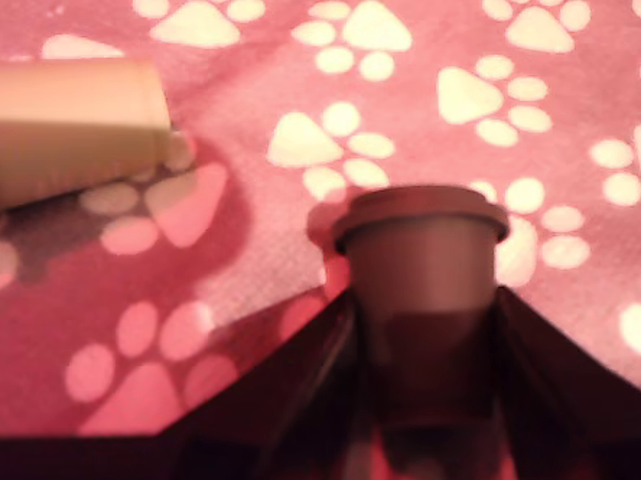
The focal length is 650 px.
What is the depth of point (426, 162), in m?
0.16
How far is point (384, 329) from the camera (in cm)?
11.2
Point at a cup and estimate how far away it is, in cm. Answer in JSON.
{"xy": [416, 244], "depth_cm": 11.2}
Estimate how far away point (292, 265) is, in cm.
13.9
